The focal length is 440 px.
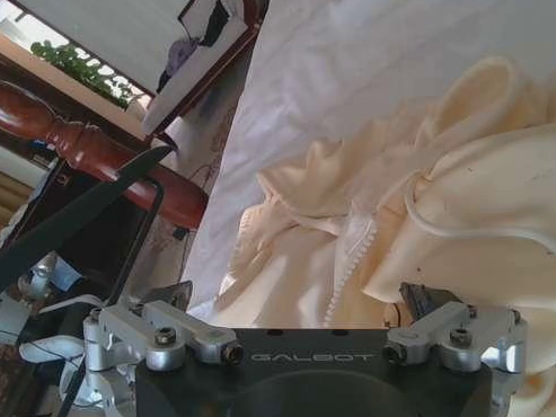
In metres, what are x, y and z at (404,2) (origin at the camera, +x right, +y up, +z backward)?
(0.157, 0.256, -0.535)

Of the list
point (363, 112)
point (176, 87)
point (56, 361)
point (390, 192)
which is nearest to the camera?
point (390, 192)

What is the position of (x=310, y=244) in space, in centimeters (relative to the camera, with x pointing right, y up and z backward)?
(2.6, -2.9, -35.9)

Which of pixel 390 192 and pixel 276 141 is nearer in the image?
pixel 390 192

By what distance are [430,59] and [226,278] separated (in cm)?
32.3

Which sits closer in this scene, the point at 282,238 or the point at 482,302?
the point at 482,302

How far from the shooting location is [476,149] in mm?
205

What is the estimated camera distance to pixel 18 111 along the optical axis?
0.770 m

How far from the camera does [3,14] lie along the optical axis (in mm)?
4141

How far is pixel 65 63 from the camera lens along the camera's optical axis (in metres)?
4.636

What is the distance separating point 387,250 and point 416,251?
2.2 centimetres

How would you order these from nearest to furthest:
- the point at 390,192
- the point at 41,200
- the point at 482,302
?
the point at 482,302 → the point at 390,192 → the point at 41,200

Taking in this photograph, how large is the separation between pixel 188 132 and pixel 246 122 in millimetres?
3490

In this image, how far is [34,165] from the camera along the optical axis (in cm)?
452.7

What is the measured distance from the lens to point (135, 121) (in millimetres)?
5490

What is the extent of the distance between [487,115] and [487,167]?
0.053 m

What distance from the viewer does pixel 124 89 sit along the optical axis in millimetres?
5339

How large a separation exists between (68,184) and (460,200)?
344.7 centimetres

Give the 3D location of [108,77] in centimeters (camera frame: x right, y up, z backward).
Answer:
(-189.9, 147.7, -486.7)

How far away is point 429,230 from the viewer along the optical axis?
7.99 inches

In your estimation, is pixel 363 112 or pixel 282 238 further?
pixel 363 112

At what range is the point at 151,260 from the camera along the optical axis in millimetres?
2984
